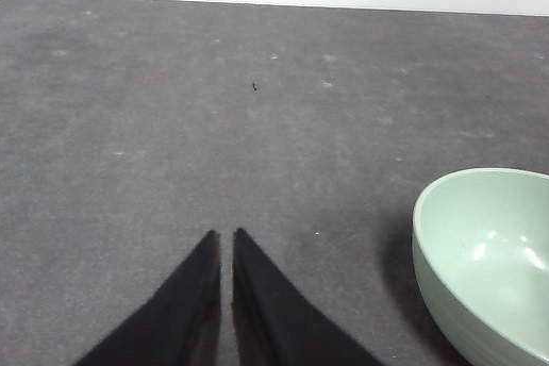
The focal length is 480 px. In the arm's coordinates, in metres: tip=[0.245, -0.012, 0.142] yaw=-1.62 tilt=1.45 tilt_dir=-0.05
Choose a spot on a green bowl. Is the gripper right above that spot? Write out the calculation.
Green bowl: pixel (496, 266)
Going straight down, the gripper lands: below the picture
Error right in the picture ≈ 0.160 m
Error up in the picture ≈ 0.120 m
Picture right, in the arm's axes = (cos(yaw), sin(yaw)) = (cos(-1.62), sin(-1.62)) = (-0.049, -0.999)
Picture up, in the arm's axes = (-sin(yaw), cos(yaw)) = (0.999, -0.049)
Move = error right × picture right + error up × picture up = 0.160 × (-0.049, -0.999) + 0.120 × (0.999, -0.049) = (0.112, -0.166) m
New position = tip + move = (0.245, -0.012) + (0.112, -0.166) = (0.357, -0.178) m
Length of the move = √(0.112² + (-0.166)²) = 0.200 m
Lined up (within 0.02 m)? 0.200 ≥ 0.02, so no
